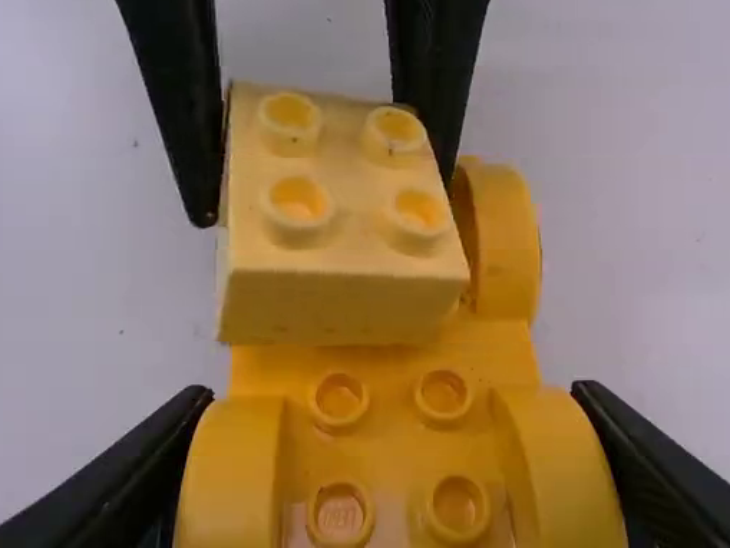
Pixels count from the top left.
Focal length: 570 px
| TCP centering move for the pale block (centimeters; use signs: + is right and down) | [-1, -4] |
